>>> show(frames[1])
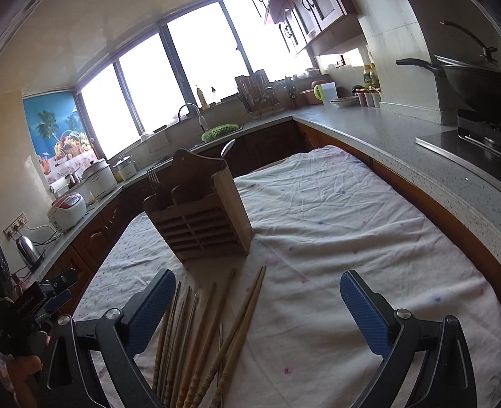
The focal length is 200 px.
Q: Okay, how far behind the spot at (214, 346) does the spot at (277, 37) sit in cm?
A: 129.5
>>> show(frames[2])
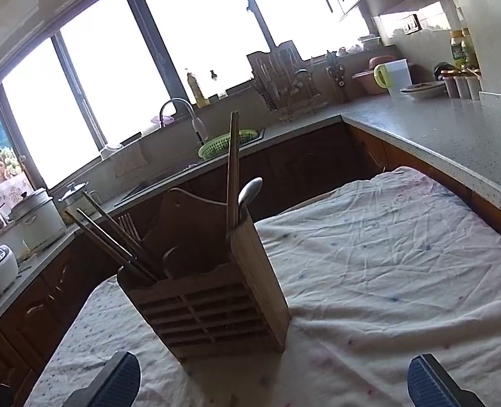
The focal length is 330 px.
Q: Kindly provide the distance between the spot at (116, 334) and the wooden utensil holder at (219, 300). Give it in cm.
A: 27.6
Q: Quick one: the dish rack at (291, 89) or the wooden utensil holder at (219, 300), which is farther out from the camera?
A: dish rack
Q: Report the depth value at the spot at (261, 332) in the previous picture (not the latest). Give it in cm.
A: 18.6
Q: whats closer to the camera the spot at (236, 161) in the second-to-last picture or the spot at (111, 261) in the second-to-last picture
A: spot at (111, 261) in the second-to-last picture
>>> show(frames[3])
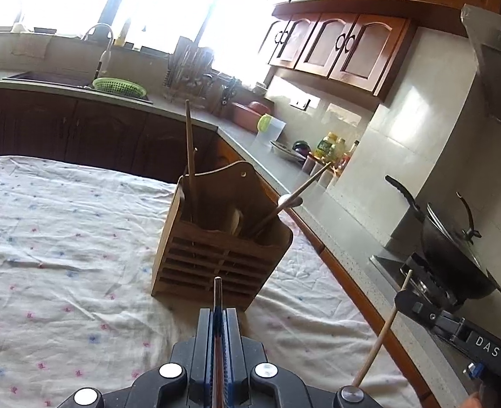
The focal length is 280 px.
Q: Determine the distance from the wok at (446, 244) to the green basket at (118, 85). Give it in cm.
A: 143.7
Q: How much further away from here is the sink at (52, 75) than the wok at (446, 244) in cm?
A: 44.8
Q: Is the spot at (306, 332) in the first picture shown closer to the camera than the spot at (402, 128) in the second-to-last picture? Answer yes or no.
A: yes
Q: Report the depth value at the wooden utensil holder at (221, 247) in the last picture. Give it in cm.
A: 34.4
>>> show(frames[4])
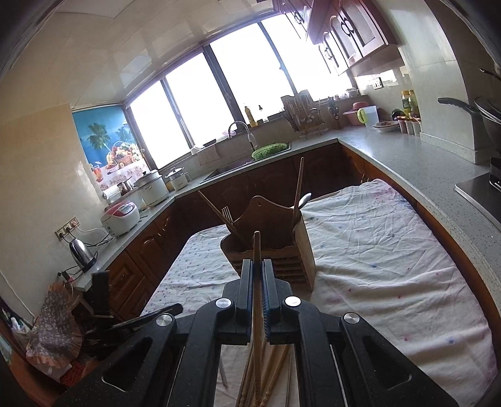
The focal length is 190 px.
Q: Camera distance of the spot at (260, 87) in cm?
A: 157.6
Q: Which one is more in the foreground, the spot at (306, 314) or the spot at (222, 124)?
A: spot at (306, 314)
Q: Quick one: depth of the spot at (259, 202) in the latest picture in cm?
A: 33.6
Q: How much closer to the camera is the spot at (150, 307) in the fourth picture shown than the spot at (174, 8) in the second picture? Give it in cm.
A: 125.6
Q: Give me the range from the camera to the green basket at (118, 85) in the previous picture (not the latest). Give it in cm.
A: 114.2
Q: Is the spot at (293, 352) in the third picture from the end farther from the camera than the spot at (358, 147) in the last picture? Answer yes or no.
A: no
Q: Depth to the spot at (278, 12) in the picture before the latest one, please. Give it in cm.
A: 158.7
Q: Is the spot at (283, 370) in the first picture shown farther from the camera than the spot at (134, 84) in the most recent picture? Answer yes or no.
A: no
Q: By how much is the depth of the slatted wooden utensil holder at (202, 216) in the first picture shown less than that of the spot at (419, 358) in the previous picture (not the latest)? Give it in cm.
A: 8.7
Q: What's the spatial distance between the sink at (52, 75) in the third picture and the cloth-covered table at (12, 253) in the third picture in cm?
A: 131.9
